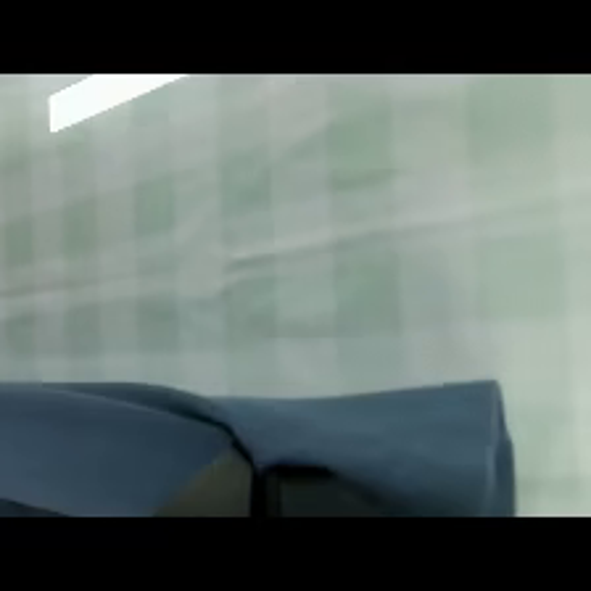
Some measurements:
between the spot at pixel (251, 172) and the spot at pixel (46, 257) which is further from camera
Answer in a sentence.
I'd go with the spot at pixel (46, 257).
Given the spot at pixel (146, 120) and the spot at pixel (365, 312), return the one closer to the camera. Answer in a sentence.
It's the spot at pixel (365, 312).
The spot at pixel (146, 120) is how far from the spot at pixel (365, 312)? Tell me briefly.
Somewhere around 0.228 meters.
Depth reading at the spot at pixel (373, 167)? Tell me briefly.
Estimated at 0.347 meters.
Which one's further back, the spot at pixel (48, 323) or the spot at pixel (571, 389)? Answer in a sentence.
The spot at pixel (48, 323), it's more distant.
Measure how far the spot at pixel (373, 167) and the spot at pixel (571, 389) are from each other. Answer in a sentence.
I get 0.158 meters.
